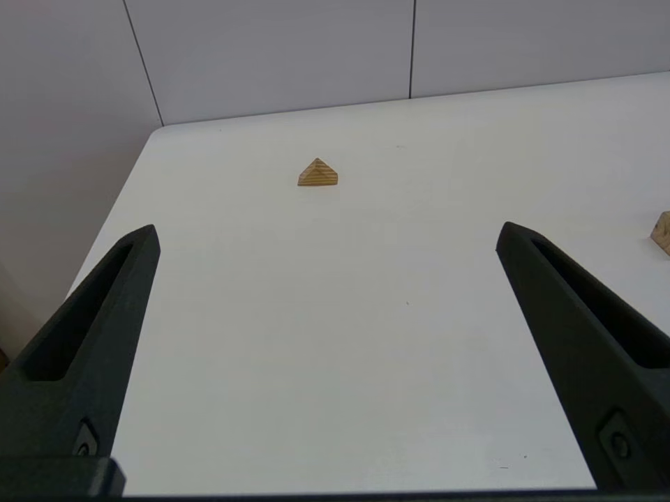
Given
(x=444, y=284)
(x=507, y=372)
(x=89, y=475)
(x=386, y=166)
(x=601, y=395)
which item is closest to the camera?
(x=89, y=475)

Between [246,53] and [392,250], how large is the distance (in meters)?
0.41

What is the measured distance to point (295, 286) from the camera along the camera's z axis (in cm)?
41.6

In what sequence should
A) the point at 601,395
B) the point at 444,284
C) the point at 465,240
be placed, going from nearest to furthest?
the point at 601,395 → the point at 444,284 → the point at 465,240

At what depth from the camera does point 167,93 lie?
686 millimetres

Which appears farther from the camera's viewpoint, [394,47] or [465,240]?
[394,47]

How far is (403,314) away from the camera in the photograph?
15.16 inches

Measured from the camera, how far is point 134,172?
0.59 m

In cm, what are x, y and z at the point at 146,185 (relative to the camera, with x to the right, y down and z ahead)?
(-24.3, -8.4, 56.2)

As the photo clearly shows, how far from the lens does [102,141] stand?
0.73 m

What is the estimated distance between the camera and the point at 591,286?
0.10m

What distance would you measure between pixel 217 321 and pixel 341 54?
46.7cm

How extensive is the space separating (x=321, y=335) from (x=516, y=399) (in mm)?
151

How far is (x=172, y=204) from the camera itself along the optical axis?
529 mm

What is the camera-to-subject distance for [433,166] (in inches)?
22.07

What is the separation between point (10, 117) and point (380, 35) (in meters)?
0.60

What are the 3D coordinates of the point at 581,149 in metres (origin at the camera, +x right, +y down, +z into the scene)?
(0.300, -0.124, 0.572)

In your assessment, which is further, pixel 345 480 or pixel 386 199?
pixel 386 199

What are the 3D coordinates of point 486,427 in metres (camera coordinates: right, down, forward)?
(0.101, 0.119, 0.307)

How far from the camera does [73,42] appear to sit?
62.7 cm

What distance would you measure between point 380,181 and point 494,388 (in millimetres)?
286

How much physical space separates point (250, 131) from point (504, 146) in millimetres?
353

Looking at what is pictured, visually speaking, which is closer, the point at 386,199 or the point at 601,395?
the point at 601,395
